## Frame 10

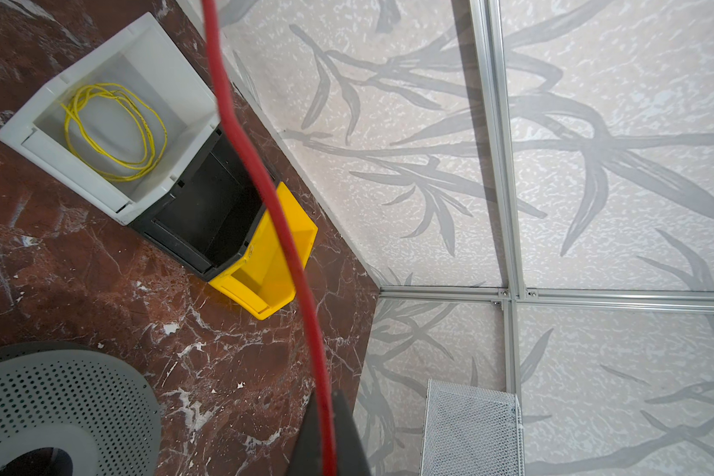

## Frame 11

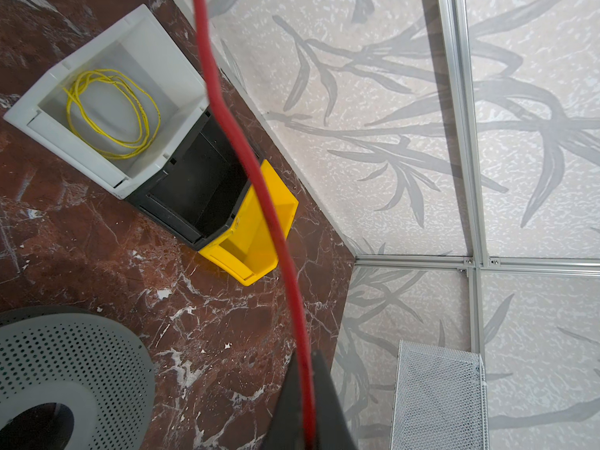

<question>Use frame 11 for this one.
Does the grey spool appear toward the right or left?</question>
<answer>left</answer>
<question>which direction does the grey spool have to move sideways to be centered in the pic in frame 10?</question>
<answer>right</answer>
